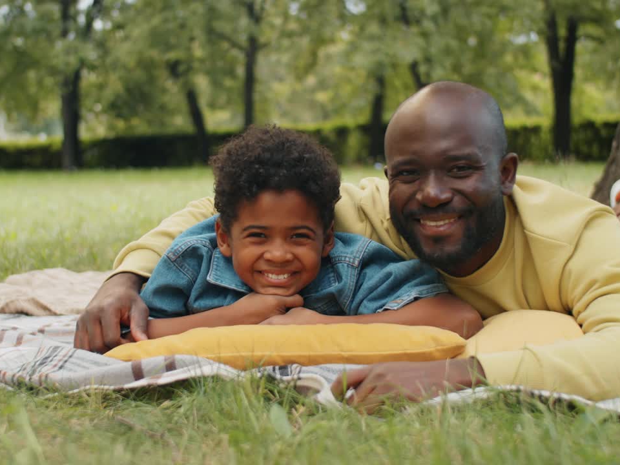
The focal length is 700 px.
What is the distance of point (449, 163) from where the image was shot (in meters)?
2.55

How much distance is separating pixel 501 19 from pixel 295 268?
726 inches

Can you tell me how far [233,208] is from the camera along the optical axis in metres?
2.86

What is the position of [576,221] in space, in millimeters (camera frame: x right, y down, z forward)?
(991, -40, 2597)

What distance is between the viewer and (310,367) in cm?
226

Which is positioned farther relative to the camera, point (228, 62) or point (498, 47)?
point (228, 62)

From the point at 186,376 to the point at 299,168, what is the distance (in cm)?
104

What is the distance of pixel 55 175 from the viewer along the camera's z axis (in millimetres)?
19648

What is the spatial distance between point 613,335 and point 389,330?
0.70 metres

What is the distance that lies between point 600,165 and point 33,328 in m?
16.2

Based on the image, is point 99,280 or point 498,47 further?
point 498,47

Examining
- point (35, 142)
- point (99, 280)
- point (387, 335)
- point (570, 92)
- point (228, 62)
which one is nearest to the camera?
point (387, 335)

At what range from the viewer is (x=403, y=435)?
1774mm

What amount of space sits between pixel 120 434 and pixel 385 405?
74cm

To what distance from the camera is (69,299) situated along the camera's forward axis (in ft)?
12.7

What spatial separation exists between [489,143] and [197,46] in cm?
2071

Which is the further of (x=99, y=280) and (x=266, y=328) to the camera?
(x=99, y=280)

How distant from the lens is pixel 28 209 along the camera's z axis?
854 cm

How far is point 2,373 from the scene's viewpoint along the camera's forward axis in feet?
7.33

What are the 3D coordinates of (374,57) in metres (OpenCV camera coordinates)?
(1.65, -4.47, 17.85)

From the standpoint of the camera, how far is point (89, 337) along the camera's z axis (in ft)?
8.69

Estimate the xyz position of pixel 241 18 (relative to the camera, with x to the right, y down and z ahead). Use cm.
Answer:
(-195, -611, 1988)

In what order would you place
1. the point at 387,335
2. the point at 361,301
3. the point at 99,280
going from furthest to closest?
1. the point at 99,280
2. the point at 361,301
3. the point at 387,335
